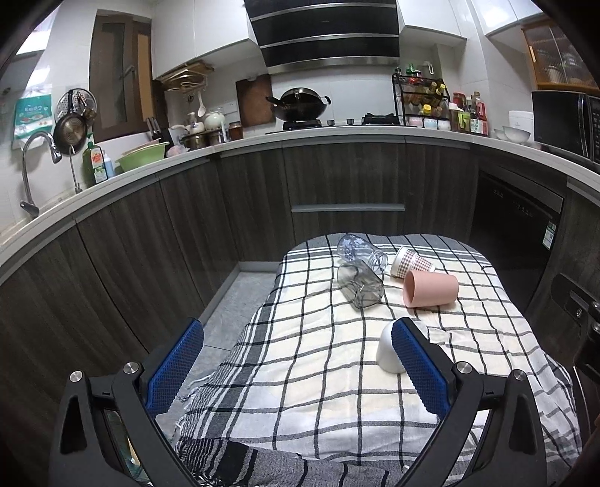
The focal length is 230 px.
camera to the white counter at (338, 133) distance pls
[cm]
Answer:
92.4 centimetres
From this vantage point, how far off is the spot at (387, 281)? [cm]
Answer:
49.2 centimetres
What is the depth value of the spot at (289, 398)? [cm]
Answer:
28.5 centimetres
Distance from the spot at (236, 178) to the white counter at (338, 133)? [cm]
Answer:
58.0 centimetres
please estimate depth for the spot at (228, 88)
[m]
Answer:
1.335 metres
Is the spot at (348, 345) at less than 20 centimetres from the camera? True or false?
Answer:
false
